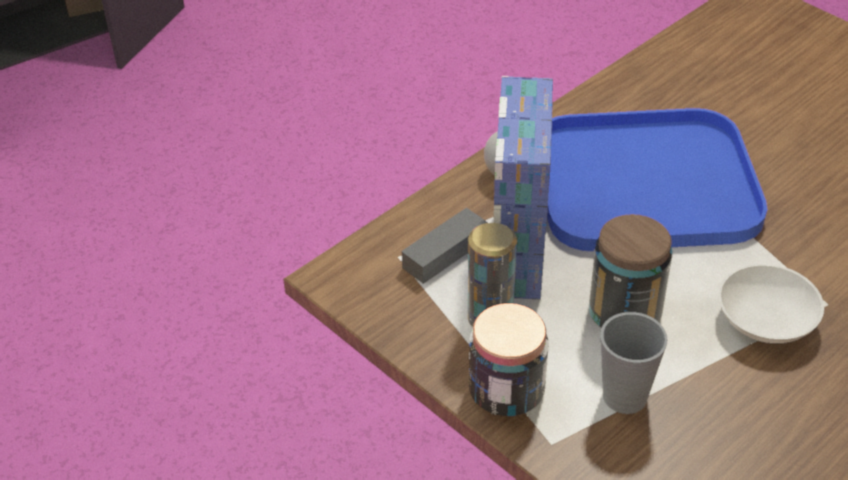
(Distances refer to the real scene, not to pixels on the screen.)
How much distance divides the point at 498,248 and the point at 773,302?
35.4 cm

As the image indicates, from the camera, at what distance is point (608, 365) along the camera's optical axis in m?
1.33

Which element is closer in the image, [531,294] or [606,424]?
[606,424]

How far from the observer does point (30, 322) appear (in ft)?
8.47

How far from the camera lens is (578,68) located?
3174 millimetres

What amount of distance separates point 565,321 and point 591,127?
359 mm

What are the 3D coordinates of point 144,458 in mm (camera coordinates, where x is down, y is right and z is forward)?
(402, -515, 2333)

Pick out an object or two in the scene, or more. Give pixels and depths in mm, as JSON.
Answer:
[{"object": "cup", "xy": [628, 375], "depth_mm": 1322}, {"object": "tray", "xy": [653, 176], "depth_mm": 1653}]

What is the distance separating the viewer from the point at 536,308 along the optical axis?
4.894ft

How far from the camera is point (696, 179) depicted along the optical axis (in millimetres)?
1647

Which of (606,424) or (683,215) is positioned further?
(683,215)

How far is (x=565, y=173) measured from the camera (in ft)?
5.45

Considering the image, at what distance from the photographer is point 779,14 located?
1.92 metres

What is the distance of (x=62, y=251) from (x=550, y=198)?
1.45 m

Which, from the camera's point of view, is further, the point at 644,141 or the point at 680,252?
the point at 644,141

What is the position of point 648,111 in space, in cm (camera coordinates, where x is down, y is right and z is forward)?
(-17.4, 30.5, 172.0)

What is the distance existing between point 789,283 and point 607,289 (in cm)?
23.7

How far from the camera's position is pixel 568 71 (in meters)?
3.17
